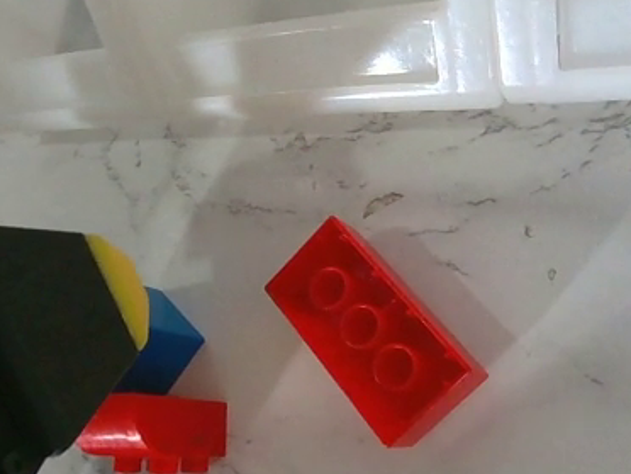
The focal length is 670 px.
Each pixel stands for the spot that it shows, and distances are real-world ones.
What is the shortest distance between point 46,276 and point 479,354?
0.122 metres

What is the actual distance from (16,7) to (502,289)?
25.7 centimetres

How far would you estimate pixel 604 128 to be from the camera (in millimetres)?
194

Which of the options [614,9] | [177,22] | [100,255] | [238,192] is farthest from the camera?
[238,192]

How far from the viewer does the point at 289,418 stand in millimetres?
218

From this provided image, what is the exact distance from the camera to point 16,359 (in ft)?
0.514

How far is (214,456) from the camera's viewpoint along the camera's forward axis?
0.223 m

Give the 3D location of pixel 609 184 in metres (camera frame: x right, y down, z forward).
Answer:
(0.082, -0.014, 0.189)

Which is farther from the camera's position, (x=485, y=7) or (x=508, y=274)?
(x=508, y=274)

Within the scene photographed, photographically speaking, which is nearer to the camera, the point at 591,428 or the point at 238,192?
the point at 591,428

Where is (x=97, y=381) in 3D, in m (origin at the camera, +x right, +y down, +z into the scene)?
(-0.057, 0.038, 0.170)

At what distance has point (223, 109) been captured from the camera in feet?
0.747

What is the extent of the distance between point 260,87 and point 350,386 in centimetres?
9.7

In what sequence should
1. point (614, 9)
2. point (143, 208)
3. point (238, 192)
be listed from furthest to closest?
point (143, 208), point (238, 192), point (614, 9)

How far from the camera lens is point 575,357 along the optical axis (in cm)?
18.1

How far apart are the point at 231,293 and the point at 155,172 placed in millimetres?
69

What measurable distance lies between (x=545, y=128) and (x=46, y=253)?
14.6 cm

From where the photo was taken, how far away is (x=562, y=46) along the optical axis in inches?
6.54

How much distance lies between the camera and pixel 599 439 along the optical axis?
17.2 cm

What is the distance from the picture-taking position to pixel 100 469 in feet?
0.829

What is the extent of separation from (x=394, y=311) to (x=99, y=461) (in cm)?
14.2

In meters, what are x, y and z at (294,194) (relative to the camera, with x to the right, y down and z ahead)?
(-0.008, -0.015, 0.241)

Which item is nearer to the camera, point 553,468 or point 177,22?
point 553,468
